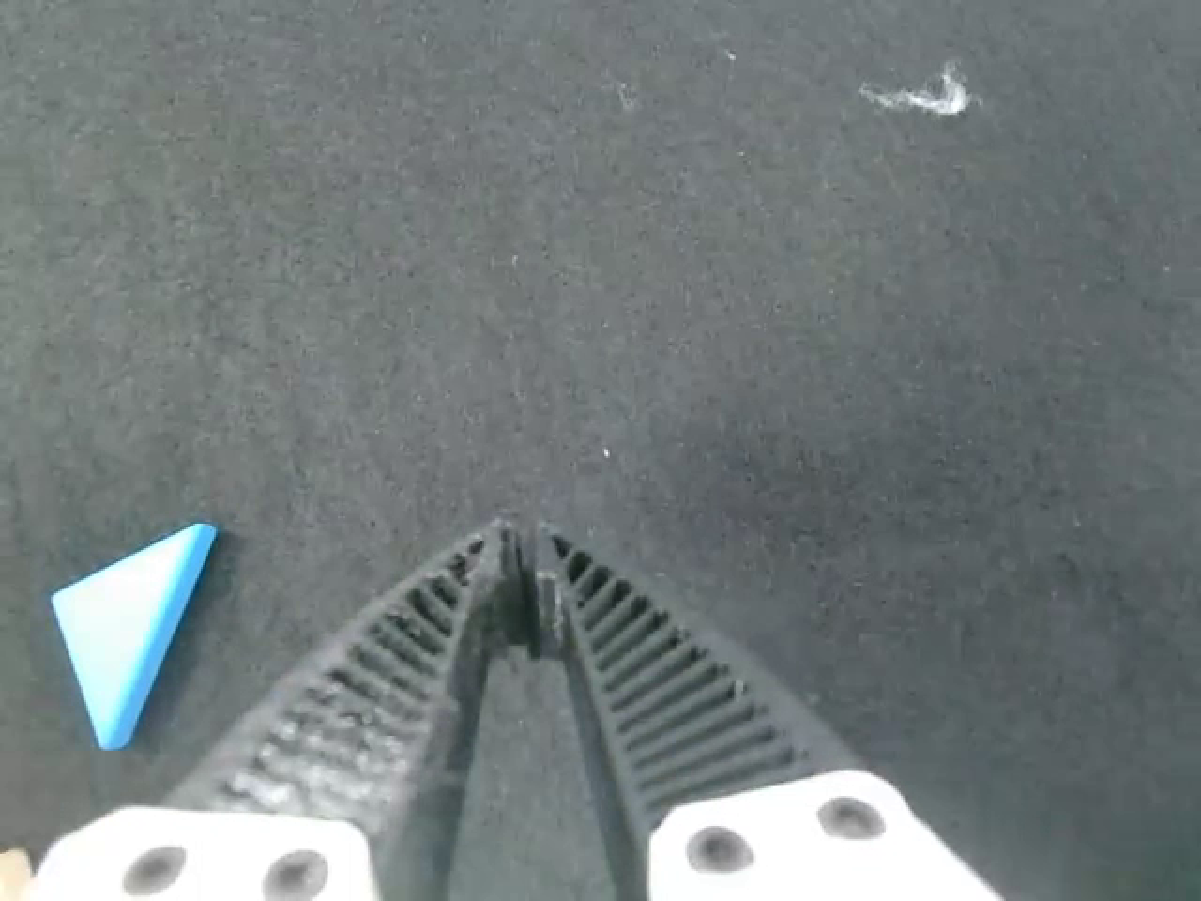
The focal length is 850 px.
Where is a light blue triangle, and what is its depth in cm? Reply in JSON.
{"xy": [134, 631], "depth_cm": 17.3}
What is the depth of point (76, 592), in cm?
17.6
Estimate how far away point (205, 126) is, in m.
0.205
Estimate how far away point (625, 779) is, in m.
0.085
